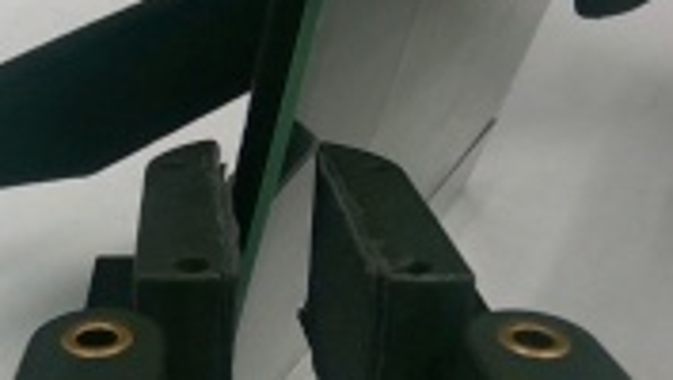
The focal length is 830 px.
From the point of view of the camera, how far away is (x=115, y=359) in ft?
0.233

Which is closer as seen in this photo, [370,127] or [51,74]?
[370,127]

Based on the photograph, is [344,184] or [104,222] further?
[104,222]

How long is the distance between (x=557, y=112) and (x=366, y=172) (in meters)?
0.242

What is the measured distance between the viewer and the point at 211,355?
8.1 centimetres

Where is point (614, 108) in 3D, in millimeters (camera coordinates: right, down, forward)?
(105, -31, 341)

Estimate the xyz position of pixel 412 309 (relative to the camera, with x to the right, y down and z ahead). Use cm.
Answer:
(0.7, 1.2, 8.1)

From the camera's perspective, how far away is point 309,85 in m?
0.101

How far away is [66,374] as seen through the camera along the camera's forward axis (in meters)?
0.069

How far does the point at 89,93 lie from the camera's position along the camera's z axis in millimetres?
184

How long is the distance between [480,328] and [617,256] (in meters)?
0.200

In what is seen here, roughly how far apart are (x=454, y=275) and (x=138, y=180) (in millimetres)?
190

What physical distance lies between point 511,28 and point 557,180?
0.083 metres

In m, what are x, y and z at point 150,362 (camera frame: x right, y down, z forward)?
(-0.017, 0.015, 0.071)

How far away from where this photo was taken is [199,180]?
0.334 ft

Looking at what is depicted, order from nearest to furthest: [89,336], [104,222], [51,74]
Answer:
[89,336] → [51,74] → [104,222]

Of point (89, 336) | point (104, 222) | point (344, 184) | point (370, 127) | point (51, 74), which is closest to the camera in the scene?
point (89, 336)

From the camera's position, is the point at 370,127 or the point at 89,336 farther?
the point at 370,127

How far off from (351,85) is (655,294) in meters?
0.168

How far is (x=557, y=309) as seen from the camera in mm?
240

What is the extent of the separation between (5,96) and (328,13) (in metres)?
0.106

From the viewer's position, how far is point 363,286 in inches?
3.34

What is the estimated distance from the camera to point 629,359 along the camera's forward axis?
22.9cm
